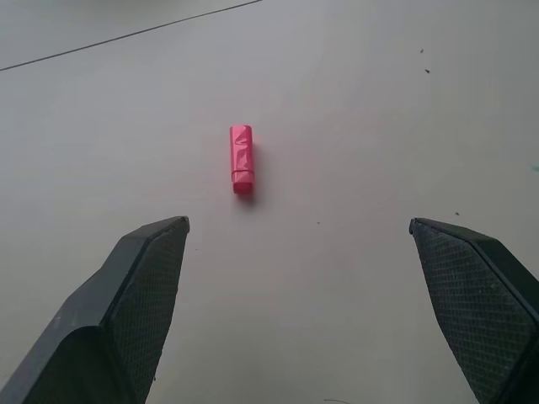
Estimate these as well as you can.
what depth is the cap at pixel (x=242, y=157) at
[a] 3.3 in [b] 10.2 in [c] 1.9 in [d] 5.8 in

[d] 5.8 in

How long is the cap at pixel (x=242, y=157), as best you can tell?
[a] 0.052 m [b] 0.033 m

[b] 0.033 m

